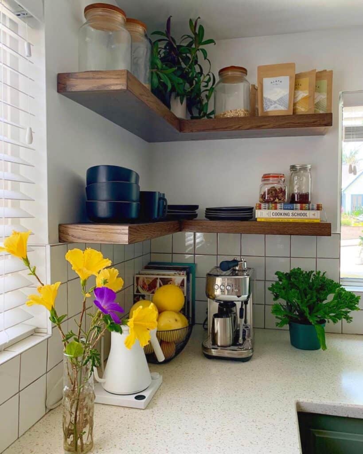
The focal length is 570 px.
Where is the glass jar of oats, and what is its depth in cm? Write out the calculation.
Location: (232, 93)
Edges: (229, 116), (234, 66)
Apparent size = sqrt((234 - 229)^2 + (116 - 66)^2) = 50 px
True size ≈ 17.5 cm
Depth = focal length * true size / apparent size = 570 * 17.5 / 50 = 199.5 cm
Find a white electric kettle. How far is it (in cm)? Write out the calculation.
Location: (128, 365)
Edges: (112, 393), (150, 330)
Apparent size = sqrt((150 - 112)^2 + (393 - 330)^2) = 74 px
True size ≈ 19.7 cm
Depth = focal length * true size / apparent size = 570 * 19.7 / 74 = 151.7 cm
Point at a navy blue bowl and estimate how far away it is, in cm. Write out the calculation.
Location: (113, 191)
Edges: (86, 191), (139, 191)
Apparent size = 139 - 86 = 53 px
True size ≈ 14.1 cm
Depth = focal length * true size / apparent size = 570 * 14.1 / 53 = 151.6 cm
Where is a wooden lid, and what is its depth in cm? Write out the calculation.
Location: (104, 7)
Edges: (86, 6), (124, 11)
Apparent size = sqrt((124 - 86)^2 + (11 - 6)^2) = 38 px
True size ≈ 10.3 cm
Depth = focal length * true size / apparent size = 570 * 10.3 / 38 = 154.5 cm
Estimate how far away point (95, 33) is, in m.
1.549
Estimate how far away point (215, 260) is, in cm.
215.8
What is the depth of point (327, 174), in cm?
207.5
